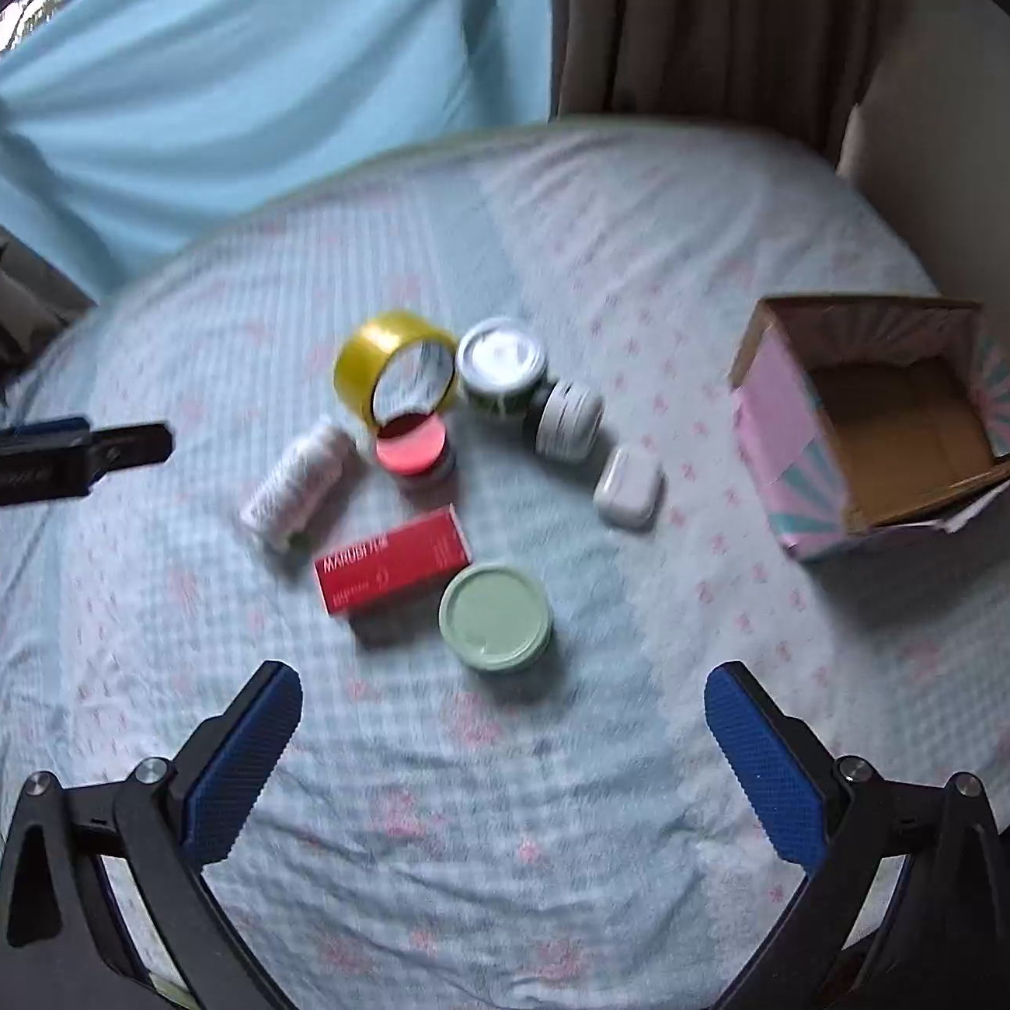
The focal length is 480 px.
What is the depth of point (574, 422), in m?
0.32
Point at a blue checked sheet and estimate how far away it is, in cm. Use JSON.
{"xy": [553, 836], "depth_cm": 28.2}
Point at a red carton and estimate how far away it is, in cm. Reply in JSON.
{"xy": [428, 548], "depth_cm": 31.6}
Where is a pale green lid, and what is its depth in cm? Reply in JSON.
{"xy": [492, 611], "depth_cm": 30.3}
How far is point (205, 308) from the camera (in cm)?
47.0
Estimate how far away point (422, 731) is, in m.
0.32
